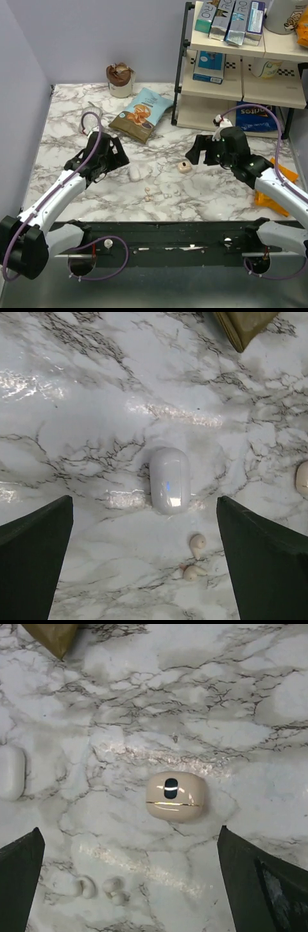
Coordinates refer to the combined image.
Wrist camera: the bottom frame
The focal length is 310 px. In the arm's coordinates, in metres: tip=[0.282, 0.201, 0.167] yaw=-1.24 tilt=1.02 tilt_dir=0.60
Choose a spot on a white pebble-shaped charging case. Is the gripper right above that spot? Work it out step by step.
White pebble-shaped charging case: at (9, 771)
Where the gripper would land: (201, 831)
Offset right in the image ≈ -0.215 m
Offset up in the image ≈ 0.071 m
Image right, in the arm's axes = (cos(yaw), sin(yaw)) = (cos(-1.24), sin(-1.24)) = (0.325, -0.946)
Image up, in the arm's axes = (-sin(yaw), cos(yaw)) = (0.946, 0.325)
Move = offset right × image right + offset up × image up = -0.215 × (0.325, -0.946) + 0.071 × (0.946, 0.325) = (-0.003, 0.226) m
Target = tip + move = (0.282, 0.201) + (-0.003, 0.226) = (0.279, 0.427) m
Distance to move = √((-0.003)² + 0.226²) = 0.226 m
Lined up (within 0.02 m)? 0.226 ≥ 0.02, so no
